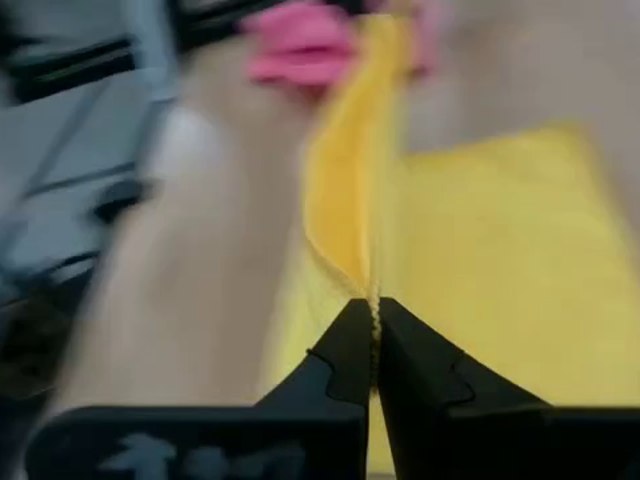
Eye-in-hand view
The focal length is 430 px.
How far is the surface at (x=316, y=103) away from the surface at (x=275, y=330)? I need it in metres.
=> 0.212 m
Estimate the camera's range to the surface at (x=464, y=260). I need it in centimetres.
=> 23.2 cm
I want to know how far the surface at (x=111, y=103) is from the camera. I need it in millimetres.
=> 491 mm
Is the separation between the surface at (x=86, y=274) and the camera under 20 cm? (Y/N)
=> N
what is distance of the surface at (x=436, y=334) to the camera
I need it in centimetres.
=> 8.2 cm
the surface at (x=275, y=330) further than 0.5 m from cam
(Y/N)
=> N
